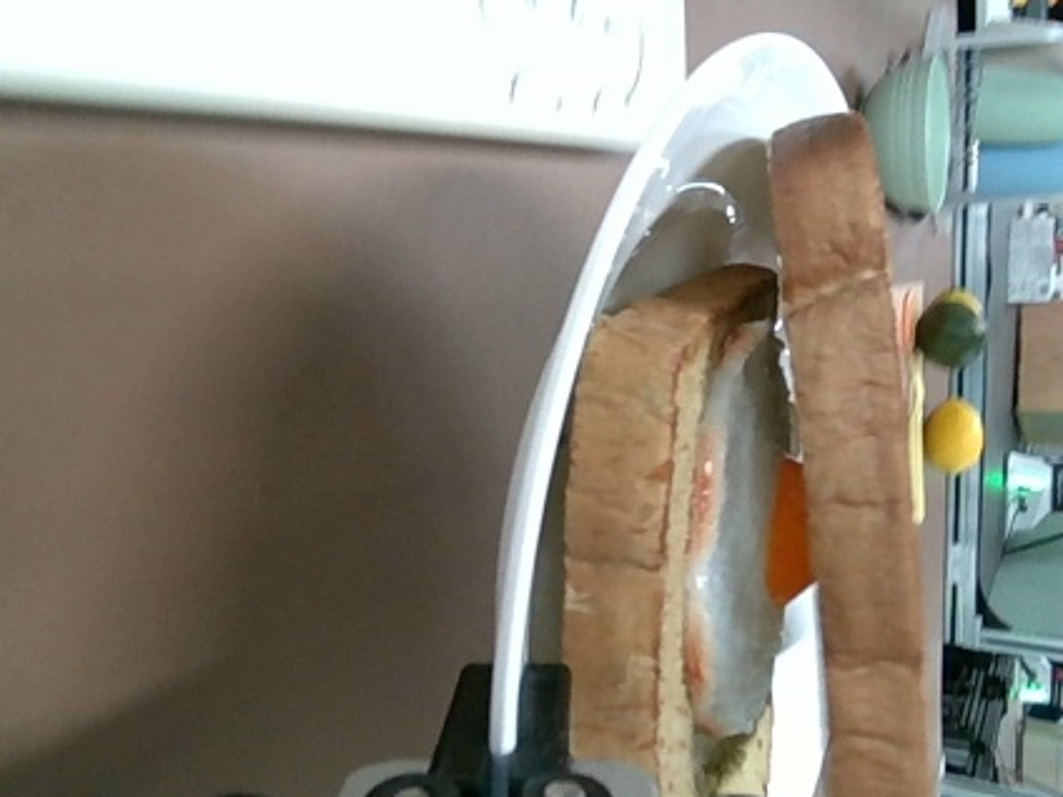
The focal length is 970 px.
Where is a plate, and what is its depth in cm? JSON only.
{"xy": [690, 211], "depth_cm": 19.1}
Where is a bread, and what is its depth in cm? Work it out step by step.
Location: (878, 783)
Edges: (811, 508), (911, 499)
Apparent size = √((911 - 811)² + (508 - 499)²) = 100 px
Real size ≈ 1.6 cm
Depth = focal length · real size / apparent size = 970 · 1.6 / 100 = 15.5 cm
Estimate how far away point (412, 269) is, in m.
0.255
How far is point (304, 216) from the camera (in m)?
0.219
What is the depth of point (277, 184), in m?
0.211
